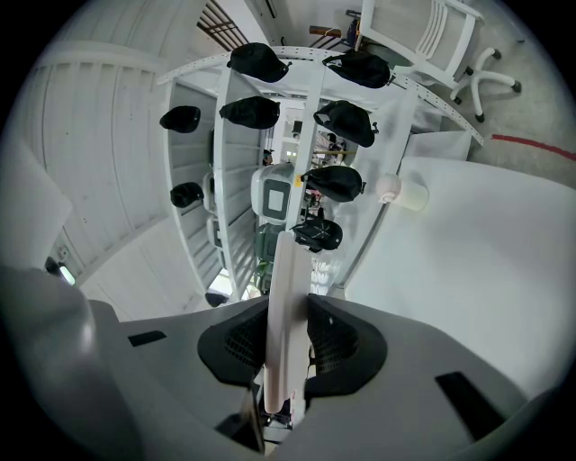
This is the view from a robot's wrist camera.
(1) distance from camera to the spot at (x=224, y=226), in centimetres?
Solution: 79
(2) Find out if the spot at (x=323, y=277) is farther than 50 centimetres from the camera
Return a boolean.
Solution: true
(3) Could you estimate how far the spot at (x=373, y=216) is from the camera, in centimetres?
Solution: 61
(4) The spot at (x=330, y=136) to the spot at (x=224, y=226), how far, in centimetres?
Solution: 336
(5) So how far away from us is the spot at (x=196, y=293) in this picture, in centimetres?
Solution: 248
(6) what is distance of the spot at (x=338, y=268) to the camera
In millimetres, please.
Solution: 869
